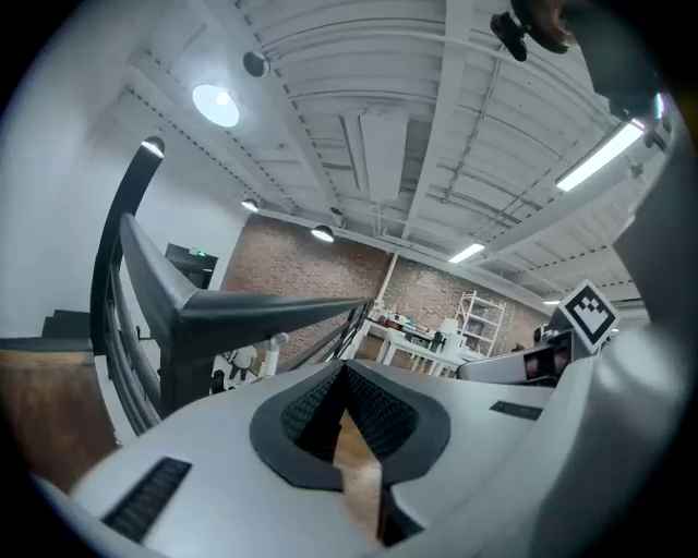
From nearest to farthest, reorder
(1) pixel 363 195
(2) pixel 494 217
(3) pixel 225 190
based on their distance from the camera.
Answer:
1. (2) pixel 494 217
2. (1) pixel 363 195
3. (3) pixel 225 190

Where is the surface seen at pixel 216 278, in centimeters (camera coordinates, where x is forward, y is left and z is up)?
(523.1, 481.4, -13.1)

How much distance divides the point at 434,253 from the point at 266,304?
459.7cm

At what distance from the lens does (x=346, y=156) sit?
2396 millimetres

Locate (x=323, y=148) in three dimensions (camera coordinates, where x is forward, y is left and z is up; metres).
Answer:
(2.357, 0.375, 2.123)

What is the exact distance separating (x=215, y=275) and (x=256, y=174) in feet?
12.998

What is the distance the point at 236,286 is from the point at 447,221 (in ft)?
21.885

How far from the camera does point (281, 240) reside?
5.340 meters

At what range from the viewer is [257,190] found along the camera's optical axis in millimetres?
4893

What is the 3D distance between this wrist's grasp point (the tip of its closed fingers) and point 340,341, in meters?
1.423

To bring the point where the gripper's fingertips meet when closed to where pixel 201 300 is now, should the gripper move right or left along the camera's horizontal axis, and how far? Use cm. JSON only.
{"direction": "left", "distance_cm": 16.9}

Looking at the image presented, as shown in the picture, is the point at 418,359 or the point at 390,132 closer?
the point at 390,132

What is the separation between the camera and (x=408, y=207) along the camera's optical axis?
323.6 centimetres

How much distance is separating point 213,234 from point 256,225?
1620 mm

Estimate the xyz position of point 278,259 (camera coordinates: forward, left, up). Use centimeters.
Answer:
(520.8, 221.4, 49.8)

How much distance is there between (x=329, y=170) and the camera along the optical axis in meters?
2.930

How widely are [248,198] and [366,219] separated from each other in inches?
137.52

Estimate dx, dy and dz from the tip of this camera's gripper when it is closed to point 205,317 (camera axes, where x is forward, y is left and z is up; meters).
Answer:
(0.028, 0.153, 0.009)

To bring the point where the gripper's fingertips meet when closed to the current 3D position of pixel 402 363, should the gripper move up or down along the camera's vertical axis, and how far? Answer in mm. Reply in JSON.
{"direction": "down", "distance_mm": 1743}

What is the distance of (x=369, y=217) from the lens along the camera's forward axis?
4342 mm

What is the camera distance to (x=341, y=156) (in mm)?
2428

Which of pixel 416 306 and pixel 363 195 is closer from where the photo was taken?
pixel 363 195

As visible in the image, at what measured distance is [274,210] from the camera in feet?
18.328

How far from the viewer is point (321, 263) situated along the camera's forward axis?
500.3cm

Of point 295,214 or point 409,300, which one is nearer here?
point 409,300

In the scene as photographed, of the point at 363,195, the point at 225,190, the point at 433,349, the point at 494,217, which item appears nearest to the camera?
the point at 433,349

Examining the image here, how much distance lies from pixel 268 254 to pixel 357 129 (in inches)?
187.75
